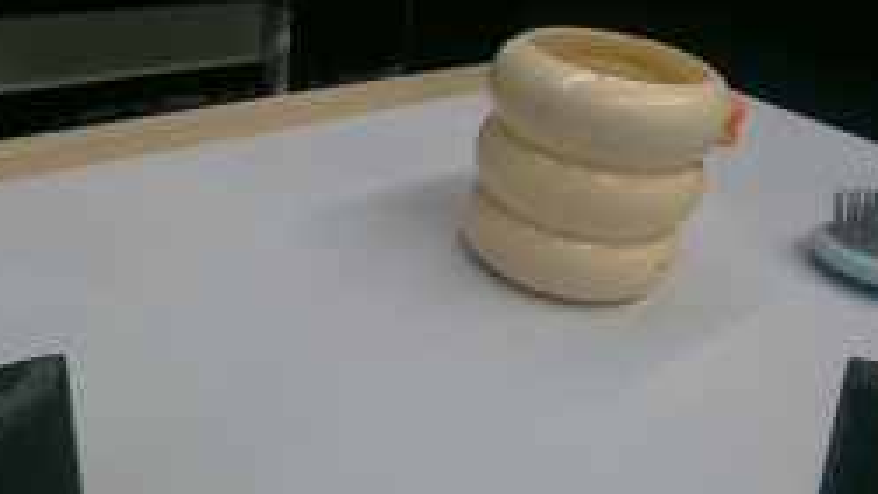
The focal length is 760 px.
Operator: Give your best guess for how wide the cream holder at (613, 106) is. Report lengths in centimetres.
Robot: 9.6 cm
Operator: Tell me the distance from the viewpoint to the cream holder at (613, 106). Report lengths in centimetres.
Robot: 28.9 cm
